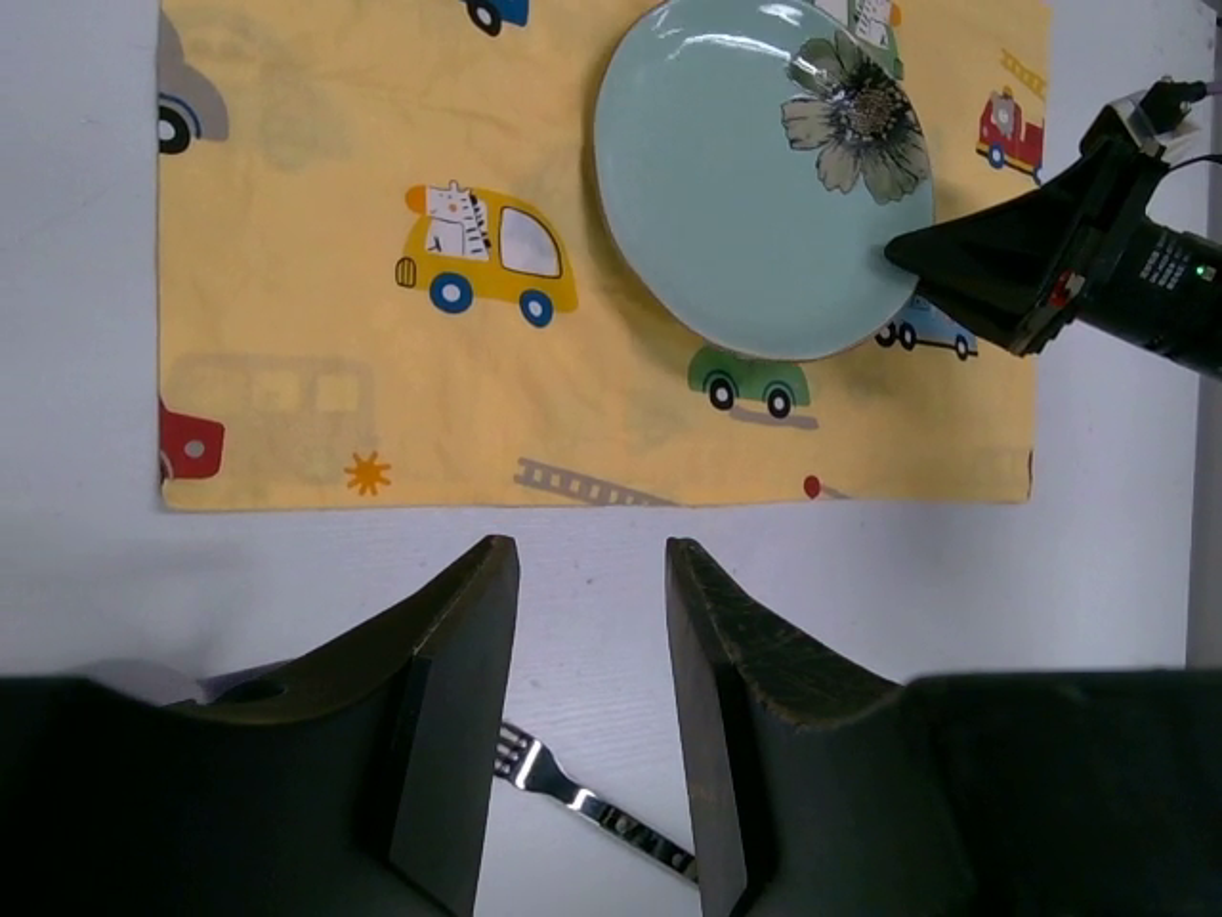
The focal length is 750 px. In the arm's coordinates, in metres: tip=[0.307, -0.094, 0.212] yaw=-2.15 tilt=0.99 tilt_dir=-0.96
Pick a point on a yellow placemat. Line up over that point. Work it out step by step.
Yellow placemat: at (325, 123)
Going straight down, the gripper lands at: (377, 508)
Offset right in the image ≈ -0.021 m
Offset up in the image ≈ 0.161 m
Image right, in the arm's axes = (cos(yaw), sin(yaw)) = (cos(-2.15), sin(-2.15)) = (-0.547, -0.837)
Image up, in the arm's axes = (-sin(yaw), cos(yaw)) = (0.837, -0.547)
Move = offset right × image right + offset up × image up = -0.021 × (-0.547, -0.837) + 0.161 × (0.837, -0.547) = (0.146, -0.070) m
New position = tip + move = (0.307, -0.094) + (0.146, -0.070) = (0.453, -0.164) m
Distance to move = √(0.146² + (-0.070)²) = 0.162 m
Lined up before the move (within 0.02 m)? 0.162 ≥ 0.02, so no
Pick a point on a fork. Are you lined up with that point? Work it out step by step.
Fork: at (527, 765)
Going straight down, the gripper lands at: (377, 508)
Offset right in the image ≈ 0.072 m
Offset up in the image ≈ -0.128 m
Image right, in the arm's axes = (cos(yaw), sin(yaw)) = (cos(-2.15), sin(-2.15)) = (-0.547, -0.837)
Image up, in the arm's axes = (-sin(yaw), cos(yaw)) = (0.837, -0.547)
Move = offset right × image right + offset up × image up = 0.072 × (-0.547, -0.837) + (-0.128) × (0.837, -0.547) = (-0.147, 0.010) m
New position = tip + move = (0.307, -0.094) + (-0.147, 0.010) = (0.160, -0.084) m
Distance to move = √((-0.147)² + 0.010²) = 0.147 m
Lined up (within 0.02 m)? 0.147 ≥ 0.02, so no
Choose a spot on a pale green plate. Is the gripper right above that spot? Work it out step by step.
Pale green plate: at (760, 157)
Going straight down, the gripper lands at: (377, 508)
Offset right in the image ≈ 0.202 m
Offset up in the image ≈ 0.186 m
Image right, in the arm's axes = (cos(yaw), sin(yaw)) = (cos(-2.15), sin(-2.15)) = (-0.547, -0.837)
Image up, in the arm's axes = (-sin(yaw), cos(yaw)) = (0.837, -0.547)
Move = offset right × image right + offset up × image up = 0.202 × (-0.547, -0.837) + 0.186 × (0.837, -0.547) = (0.045, -0.271) m
New position = tip + move = (0.307, -0.094) + (0.045, -0.271) = (0.352, -0.365) m
Distance to move = √(0.045² + (-0.271)²) = 0.275 m
Lined up (within 0.02 m)? 0.275 ≥ 0.02, so no
